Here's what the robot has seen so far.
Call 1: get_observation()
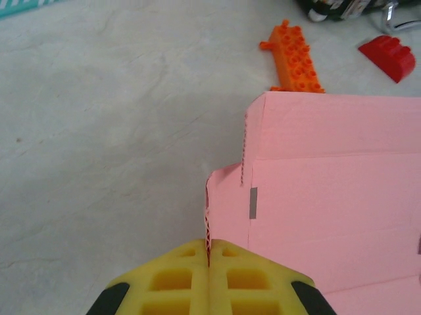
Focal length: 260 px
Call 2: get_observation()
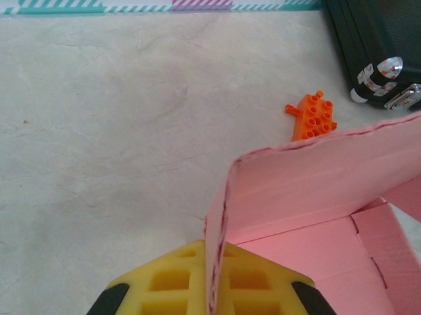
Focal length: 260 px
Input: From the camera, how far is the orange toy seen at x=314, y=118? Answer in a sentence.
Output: From where the picture was taken, the orange toy seen at x=314, y=118 is about 266 mm away.
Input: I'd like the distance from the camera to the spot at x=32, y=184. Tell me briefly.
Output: The depth of the spot at x=32, y=184 is 201 mm.
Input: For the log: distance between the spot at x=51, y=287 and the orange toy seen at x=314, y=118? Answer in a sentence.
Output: Taking depth into account, the spot at x=51, y=287 and the orange toy seen at x=314, y=118 are 270 mm apart.
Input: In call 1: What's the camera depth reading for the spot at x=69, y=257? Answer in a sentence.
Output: The distance from the camera to the spot at x=69, y=257 is 175 mm.
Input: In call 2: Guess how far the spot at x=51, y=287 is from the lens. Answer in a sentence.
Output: Relative to the camera, the spot at x=51, y=287 sits at a depth of 175 mm.
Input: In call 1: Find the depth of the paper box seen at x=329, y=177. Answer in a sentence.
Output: The picture puts the paper box seen at x=329, y=177 at a depth of 170 mm.
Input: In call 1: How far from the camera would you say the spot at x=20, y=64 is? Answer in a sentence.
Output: The distance between the lens and the spot at x=20, y=64 is 232 mm.
